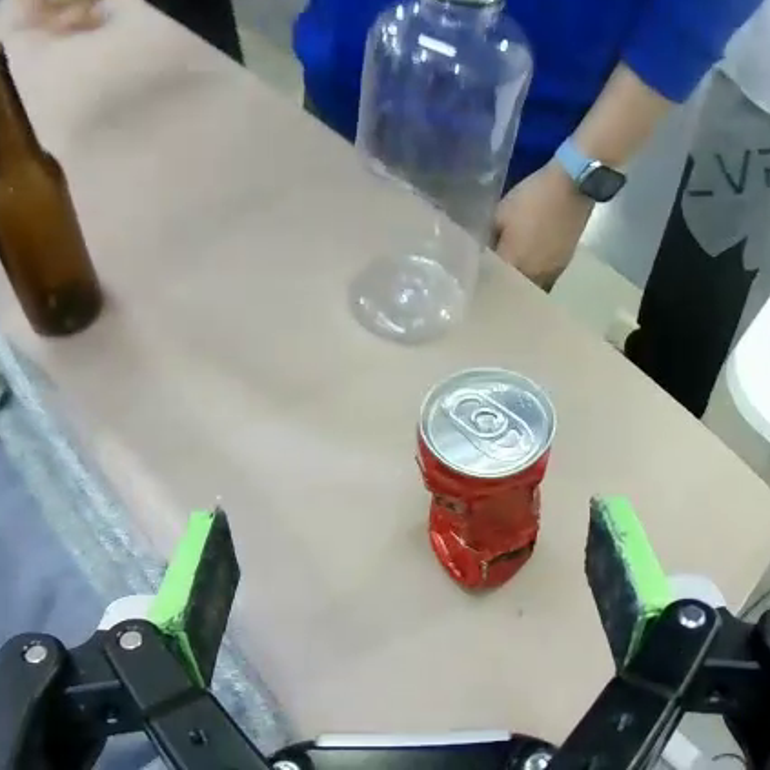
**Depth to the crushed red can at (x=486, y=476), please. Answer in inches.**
9.0 in.

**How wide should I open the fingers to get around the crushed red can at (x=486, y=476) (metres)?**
0.046 m.

